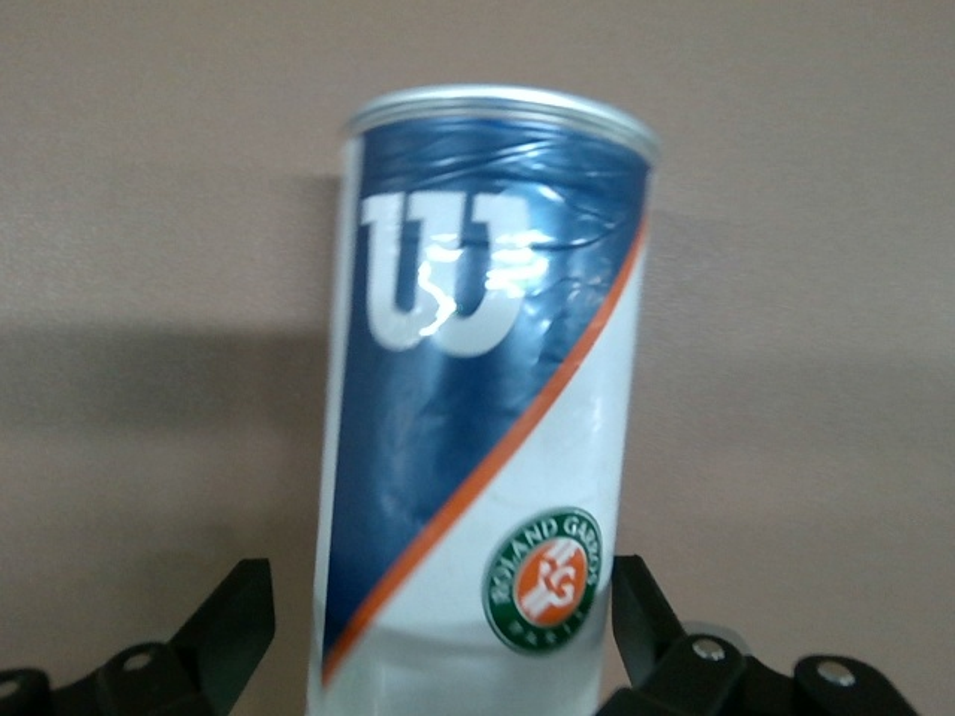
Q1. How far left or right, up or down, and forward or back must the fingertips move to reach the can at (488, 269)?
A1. It's 1.2 cm right, 8.3 cm up and 4.7 cm back.

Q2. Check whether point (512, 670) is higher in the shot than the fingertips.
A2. No.

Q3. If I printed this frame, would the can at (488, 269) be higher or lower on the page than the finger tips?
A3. The can at (488, 269) is higher in the frame.

